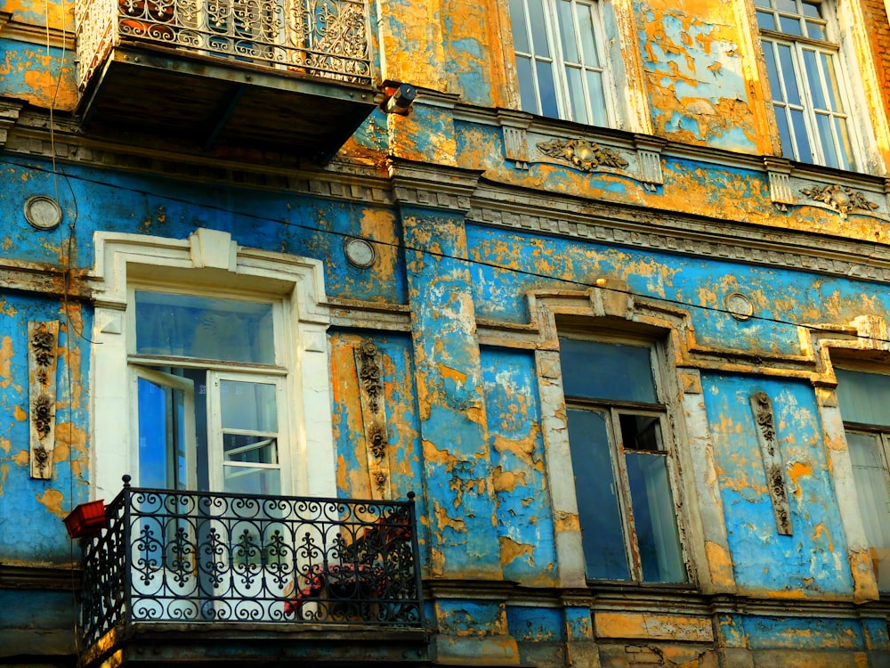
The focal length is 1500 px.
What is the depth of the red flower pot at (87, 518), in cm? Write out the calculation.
Opposite edges: (65, 525), (105, 515)
Physical size ≈ 24.3 cm
Size in pixels = sqrt((105 - 65)^2 + (525 - 515)^2) = 41 px
Depth = focal length * physical size / size in pixels = 1500 * 24.3 / 41 = 889.0 cm
